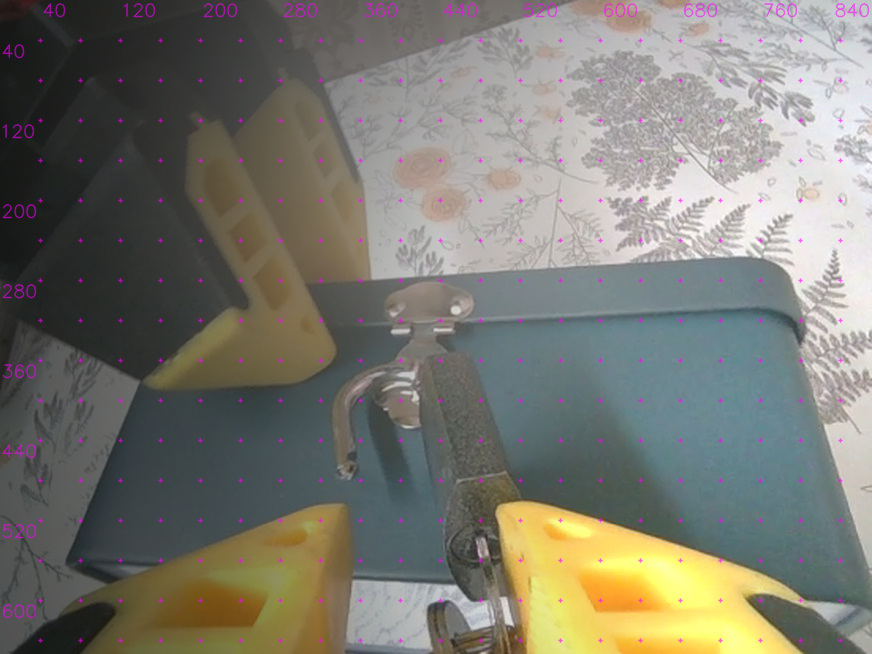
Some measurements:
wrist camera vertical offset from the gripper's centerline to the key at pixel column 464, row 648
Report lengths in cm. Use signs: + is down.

+1.2

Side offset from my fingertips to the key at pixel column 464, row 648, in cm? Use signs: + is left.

-0.5

